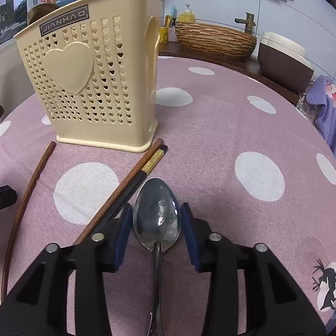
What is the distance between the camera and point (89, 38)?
0.074 metres

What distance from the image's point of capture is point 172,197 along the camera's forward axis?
0.396ft

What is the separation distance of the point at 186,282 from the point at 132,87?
15.3cm

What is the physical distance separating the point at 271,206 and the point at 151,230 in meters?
0.121

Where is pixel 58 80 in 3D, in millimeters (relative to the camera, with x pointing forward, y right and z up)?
(103, -98, 81)

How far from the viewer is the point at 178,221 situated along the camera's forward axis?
114 mm

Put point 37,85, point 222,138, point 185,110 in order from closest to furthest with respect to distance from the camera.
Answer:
point 37,85, point 222,138, point 185,110

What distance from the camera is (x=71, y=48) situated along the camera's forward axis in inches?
3.08

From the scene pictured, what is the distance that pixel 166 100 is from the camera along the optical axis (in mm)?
241

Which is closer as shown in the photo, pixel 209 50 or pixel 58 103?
pixel 58 103

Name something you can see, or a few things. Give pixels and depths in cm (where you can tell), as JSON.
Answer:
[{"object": "pink dotted tablecloth", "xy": [234, 129], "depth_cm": 20.5}, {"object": "rice cooker", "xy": [282, 59]}, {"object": "woven basket", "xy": [215, 38], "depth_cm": 42.6}, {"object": "cream plastic utensil holder", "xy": [83, 85], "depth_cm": 10.9}, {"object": "black gold-banded chopstick", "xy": [130, 186], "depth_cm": 13.8}, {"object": "metal spoon", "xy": [157, 214], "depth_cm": 11.1}]

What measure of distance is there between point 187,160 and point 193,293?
12.6 centimetres

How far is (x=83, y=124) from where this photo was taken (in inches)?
5.83

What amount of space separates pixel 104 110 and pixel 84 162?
0.204ft

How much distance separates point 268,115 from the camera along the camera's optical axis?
0.246 m

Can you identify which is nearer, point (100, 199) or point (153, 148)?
point (100, 199)

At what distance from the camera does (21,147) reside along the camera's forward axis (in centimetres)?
16.7

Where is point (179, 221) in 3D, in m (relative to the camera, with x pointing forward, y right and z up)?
(0.114, 0.009, -0.040)
